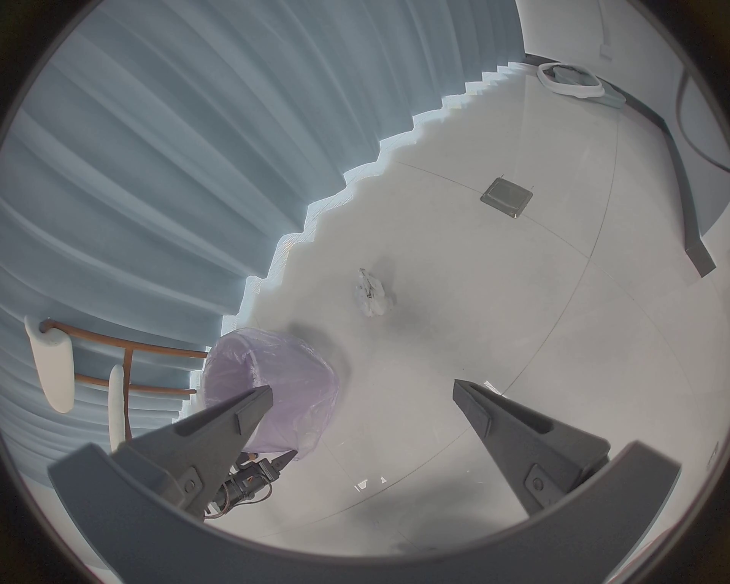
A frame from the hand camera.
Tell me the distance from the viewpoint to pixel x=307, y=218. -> approximately 74.6 centimetres
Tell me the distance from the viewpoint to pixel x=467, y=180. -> approximately 51.6 centimetres
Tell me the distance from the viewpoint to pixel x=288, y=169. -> approximately 57.3 centimetres
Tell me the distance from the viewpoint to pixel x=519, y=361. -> approximately 32.9 centimetres
